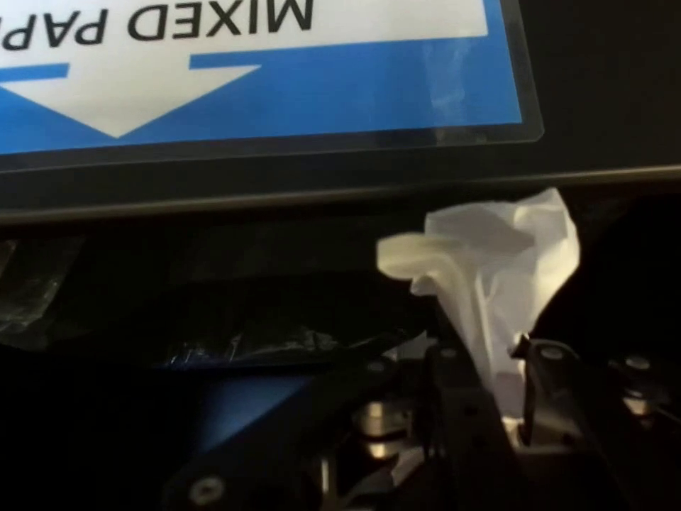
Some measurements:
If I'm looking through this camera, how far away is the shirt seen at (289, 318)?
I don't see any shirt in this image.

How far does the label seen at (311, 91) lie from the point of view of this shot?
Approx. 19.5 centimeters.

